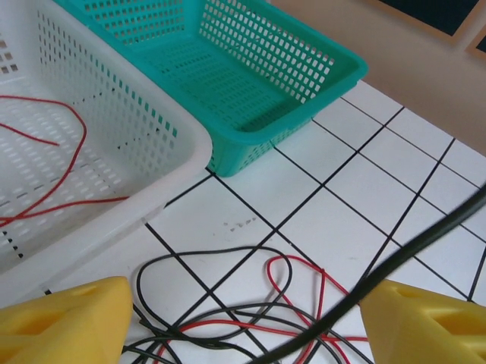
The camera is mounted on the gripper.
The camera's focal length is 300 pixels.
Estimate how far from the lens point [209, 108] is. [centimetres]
43.1
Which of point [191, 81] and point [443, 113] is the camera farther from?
point [443, 113]
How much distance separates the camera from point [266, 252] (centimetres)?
31.2
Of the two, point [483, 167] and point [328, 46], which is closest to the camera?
point [328, 46]
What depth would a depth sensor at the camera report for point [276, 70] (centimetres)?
47.2
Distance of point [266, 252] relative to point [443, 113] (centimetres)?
49.4
